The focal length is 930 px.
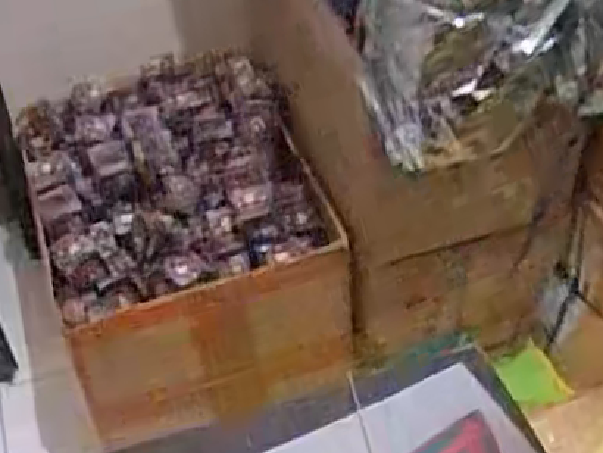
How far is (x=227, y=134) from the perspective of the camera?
149.3cm

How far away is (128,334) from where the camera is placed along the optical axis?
1322 millimetres

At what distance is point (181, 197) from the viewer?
1438 millimetres

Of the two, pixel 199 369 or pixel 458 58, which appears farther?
pixel 199 369

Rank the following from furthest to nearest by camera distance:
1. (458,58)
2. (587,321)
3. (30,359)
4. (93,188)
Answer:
1. (30,359)
2. (587,321)
3. (93,188)
4. (458,58)

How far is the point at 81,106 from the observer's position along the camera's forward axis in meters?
1.56

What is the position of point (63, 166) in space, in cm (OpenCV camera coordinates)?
(-38.9, -9.6, 150.3)

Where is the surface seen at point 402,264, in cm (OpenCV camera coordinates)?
(15.2, 5.8, 141.3)

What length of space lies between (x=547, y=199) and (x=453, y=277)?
20.1 centimetres

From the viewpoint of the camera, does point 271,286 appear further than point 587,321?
No

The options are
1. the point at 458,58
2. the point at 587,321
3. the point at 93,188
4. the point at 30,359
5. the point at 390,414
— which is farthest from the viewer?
the point at 30,359

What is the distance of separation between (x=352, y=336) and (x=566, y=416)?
1.528 ft

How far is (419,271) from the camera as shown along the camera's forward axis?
4.731ft

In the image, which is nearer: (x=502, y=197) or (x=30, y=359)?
(x=502, y=197)

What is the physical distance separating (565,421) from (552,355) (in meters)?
0.13

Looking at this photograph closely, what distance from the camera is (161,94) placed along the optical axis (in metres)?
1.58

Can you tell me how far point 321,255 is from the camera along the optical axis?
4.335 ft

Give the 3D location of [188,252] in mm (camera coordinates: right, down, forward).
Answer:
(-172, 40, 1404)

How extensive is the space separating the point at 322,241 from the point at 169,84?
41.1cm

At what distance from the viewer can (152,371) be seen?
137.8 centimetres

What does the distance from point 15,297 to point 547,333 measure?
1.05m

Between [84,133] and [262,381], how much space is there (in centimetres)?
50.9

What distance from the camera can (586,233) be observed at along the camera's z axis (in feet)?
5.04
